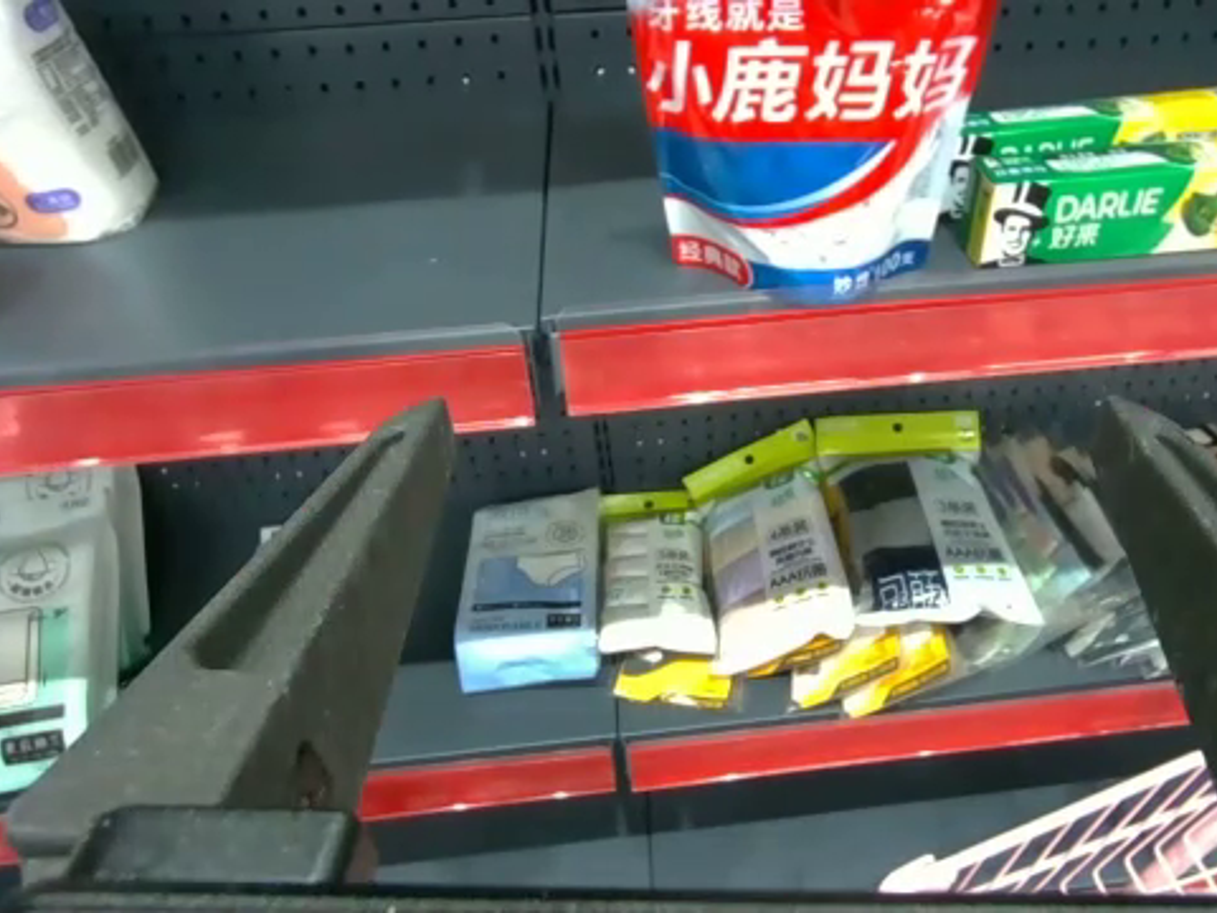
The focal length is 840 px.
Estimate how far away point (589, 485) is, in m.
0.823
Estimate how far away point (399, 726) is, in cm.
69.1
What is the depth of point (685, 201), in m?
0.371
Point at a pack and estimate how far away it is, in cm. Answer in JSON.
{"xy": [804, 90], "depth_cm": 32.4}
